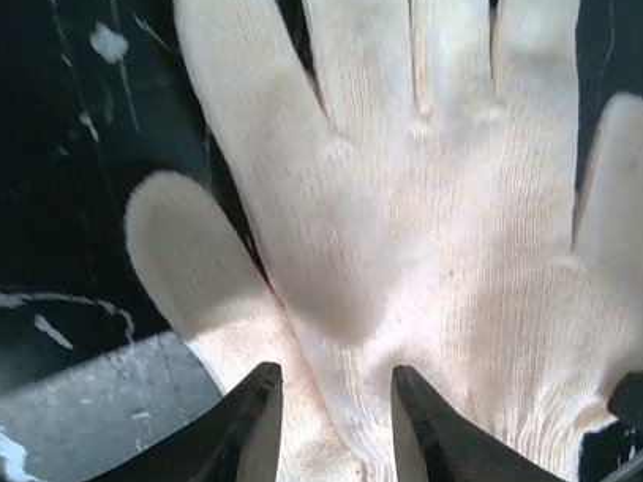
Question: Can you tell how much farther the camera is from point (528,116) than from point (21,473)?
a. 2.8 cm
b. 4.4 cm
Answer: a

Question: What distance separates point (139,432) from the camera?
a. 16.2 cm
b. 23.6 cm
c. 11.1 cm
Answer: a

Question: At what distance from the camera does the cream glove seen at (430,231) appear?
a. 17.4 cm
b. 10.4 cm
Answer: a

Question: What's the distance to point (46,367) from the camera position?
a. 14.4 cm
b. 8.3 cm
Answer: a

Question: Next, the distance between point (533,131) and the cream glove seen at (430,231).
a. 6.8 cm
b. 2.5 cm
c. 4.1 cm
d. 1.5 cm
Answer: c

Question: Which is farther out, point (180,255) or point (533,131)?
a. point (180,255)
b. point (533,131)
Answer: b

